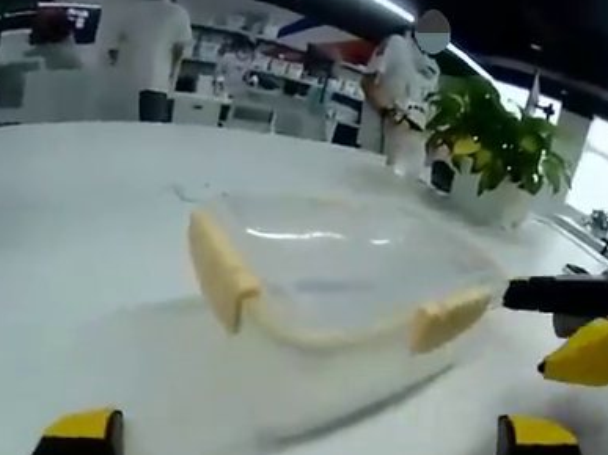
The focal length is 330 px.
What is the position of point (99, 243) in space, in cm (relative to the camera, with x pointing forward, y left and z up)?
(23.0, 16.3, -0.9)

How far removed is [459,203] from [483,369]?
591mm

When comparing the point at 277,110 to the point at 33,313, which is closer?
the point at 33,313

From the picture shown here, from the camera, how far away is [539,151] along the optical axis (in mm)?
549

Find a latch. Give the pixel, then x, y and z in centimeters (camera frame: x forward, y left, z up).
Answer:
(451,320), at (13.0, -6.4, -3.9)

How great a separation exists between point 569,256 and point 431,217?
1.828ft

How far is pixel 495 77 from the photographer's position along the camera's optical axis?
4.786 metres

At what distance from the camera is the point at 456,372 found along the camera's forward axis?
19.2 cm

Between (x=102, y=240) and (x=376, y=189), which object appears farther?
(x=376, y=189)

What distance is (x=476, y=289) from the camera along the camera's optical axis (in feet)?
0.471

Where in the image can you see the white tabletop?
[3,267]

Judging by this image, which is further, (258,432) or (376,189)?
(376,189)

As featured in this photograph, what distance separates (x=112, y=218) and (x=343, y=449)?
27.0 centimetres

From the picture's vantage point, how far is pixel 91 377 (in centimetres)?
12.4

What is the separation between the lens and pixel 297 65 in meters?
5.129

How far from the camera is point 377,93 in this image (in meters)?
1.390

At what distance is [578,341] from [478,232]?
1.705 feet

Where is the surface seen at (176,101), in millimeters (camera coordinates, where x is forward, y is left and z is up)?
(2428, 1028, 1045)

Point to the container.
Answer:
(333, 291)

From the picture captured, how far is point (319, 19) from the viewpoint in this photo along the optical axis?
4833mm
